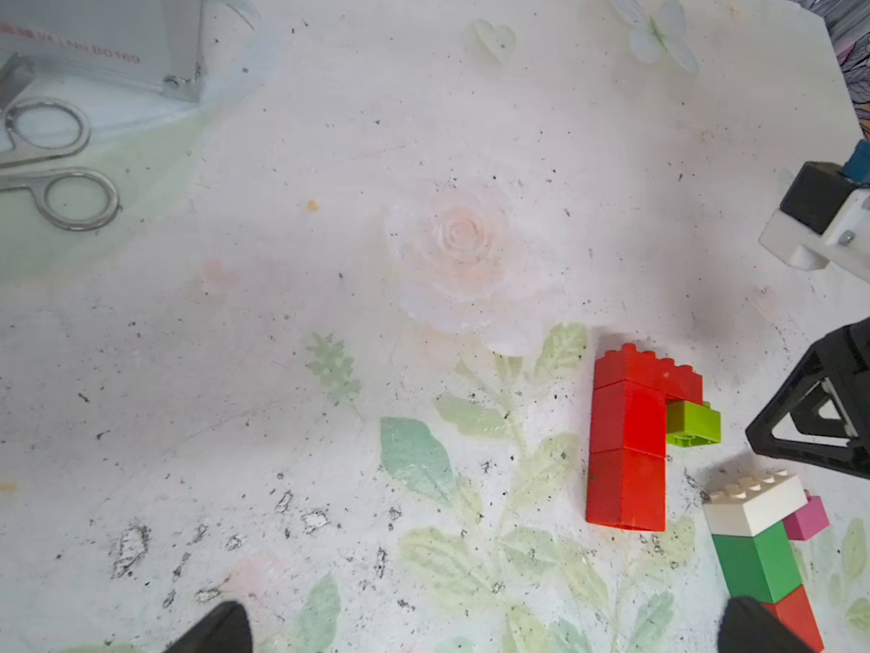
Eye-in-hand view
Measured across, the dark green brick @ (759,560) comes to 4.4 centimetres.
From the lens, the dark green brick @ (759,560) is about 30.2 centimetres away.
